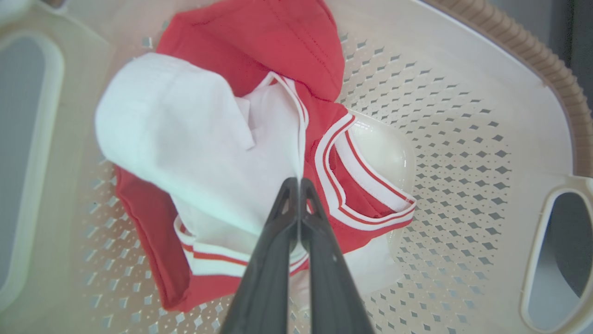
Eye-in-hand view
**Question:** Checking: how far is pixel 91,69 from my camera right now? Roughly is fine.
**Answer:** 110 mm

**Question:** Range to pixel 61,78? Roughly is fine.
**Answer:** 95 mm

**Question:** Give me the depth of pixel 450,159. Roughly is fine.
**Answer:** 223 mm

**Question:** Pixel 462,191 is how far from the camera? Roughly is fine.
**Answer:** 210 mm

**Question:** Which one is closer to the lens, pixel 139,52 or pixel 360,135, in this image?
**Answer:** pixel 139,52

**Question:** Is pixel 526,242 more than 300 mm from where the picture was taken? True or false?
**Answer:** false

